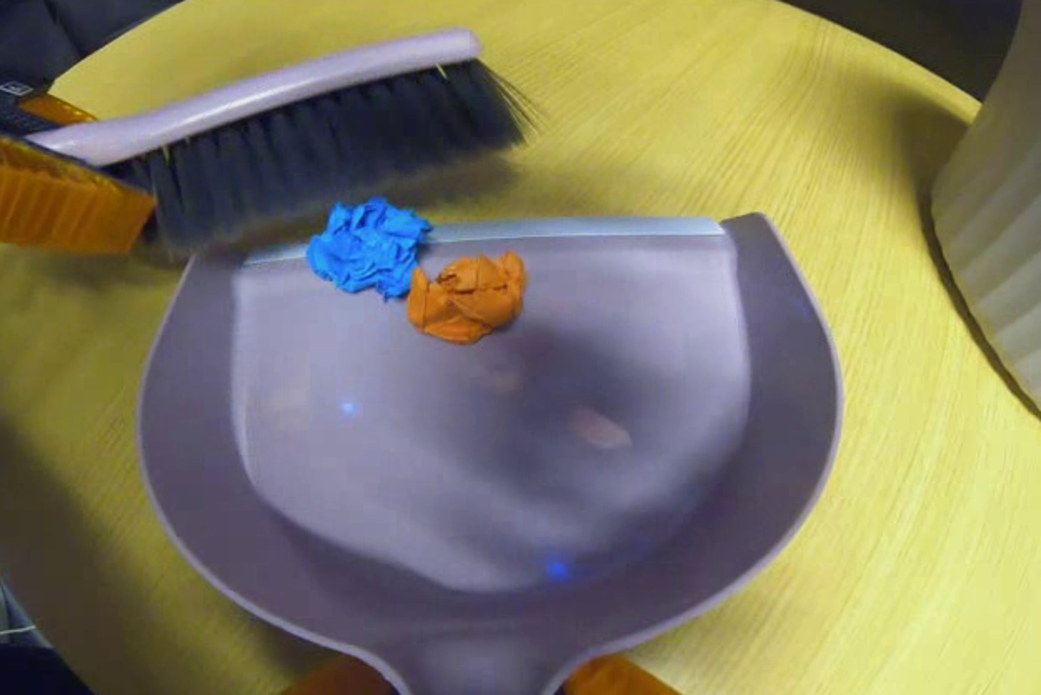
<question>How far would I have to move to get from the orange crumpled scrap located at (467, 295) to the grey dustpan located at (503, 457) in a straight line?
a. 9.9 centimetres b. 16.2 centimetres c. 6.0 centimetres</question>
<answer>c</answer>
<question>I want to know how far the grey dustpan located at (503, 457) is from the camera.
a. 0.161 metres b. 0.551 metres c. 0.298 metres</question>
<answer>a</answer>
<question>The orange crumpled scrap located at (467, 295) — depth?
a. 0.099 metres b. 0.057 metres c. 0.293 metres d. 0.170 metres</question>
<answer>d</answer>
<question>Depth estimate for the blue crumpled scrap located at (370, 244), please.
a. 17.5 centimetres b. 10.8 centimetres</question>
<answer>a</answer>
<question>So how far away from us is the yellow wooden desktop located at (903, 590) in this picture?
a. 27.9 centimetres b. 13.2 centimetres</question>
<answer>b</answer>
